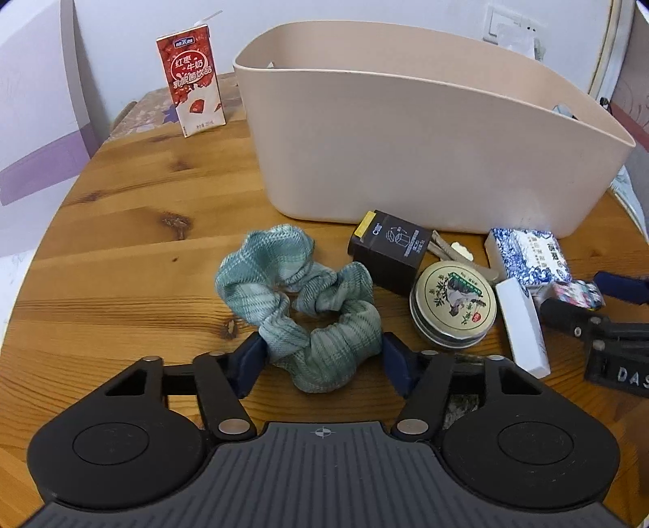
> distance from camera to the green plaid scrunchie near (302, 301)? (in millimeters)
154 mm
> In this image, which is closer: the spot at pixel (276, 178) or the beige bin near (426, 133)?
the beige bin near (426, 133)
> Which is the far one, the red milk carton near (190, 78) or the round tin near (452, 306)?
the red milk carton
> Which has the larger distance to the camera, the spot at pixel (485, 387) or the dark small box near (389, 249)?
the dark small box near (389, 249)
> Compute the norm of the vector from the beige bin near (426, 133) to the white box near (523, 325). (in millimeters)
131 mm
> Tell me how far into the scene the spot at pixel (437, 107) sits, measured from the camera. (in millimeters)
128 mm
